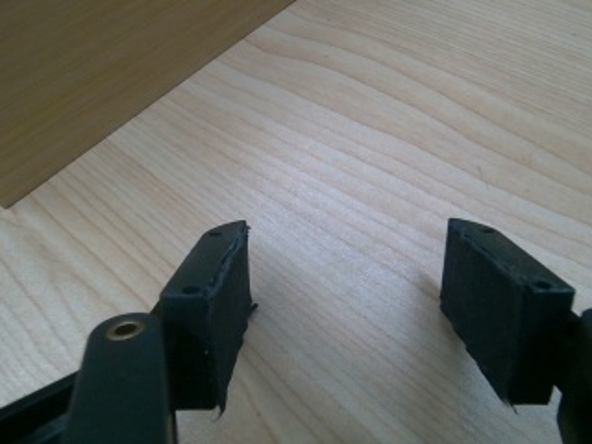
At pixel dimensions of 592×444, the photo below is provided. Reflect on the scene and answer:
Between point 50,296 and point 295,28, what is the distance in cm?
13.6

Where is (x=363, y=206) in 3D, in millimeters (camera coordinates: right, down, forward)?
(21, -5, 122)

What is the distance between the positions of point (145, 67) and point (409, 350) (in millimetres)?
122

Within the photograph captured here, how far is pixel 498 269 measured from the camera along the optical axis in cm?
6.8

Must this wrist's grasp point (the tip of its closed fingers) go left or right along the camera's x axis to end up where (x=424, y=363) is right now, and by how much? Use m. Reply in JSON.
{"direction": "right", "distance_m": 0.018}

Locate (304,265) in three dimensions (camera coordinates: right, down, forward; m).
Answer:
(0.003, 0.012, 0.113)

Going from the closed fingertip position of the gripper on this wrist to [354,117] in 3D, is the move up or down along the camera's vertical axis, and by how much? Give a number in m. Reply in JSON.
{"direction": "up", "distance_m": 0.044}

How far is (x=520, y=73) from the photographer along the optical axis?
5.97 inches

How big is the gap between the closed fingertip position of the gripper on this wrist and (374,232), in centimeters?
1.1

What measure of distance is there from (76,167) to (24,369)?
64mm

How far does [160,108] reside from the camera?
14.8cm

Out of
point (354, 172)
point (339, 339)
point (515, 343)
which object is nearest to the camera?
point (515, 343)

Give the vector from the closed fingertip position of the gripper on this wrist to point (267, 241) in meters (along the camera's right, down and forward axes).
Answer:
(-0.022, -0.001, 0.006)

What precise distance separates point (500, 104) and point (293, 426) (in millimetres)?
128

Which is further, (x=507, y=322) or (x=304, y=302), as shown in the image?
(x=304, y=302)

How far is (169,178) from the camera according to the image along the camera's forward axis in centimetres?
13.1

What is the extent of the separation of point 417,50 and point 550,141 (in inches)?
2.47

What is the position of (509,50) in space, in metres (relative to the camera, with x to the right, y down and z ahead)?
(0.087, -0.070, 0.159)

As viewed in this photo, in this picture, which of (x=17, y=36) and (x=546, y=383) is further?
(x=17, y=36)

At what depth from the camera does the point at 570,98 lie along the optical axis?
143mm

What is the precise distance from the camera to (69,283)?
0.113 m

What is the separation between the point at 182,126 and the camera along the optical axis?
143 millimetres

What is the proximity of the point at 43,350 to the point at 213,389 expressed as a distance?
0.063 m

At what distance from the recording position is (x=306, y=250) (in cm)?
11.5

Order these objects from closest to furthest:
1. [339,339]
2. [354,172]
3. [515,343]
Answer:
[515,343] < [339,339] < [354,172]

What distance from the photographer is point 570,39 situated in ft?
0.529
